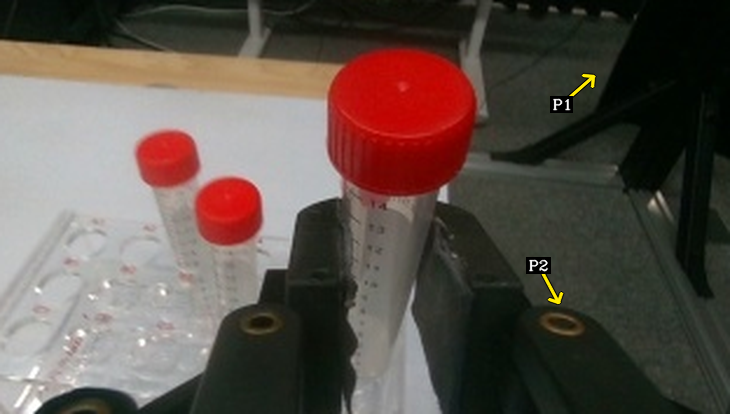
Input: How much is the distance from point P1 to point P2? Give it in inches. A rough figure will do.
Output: Looks like 41 inches.
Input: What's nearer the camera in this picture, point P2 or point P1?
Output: I'd say point P2.
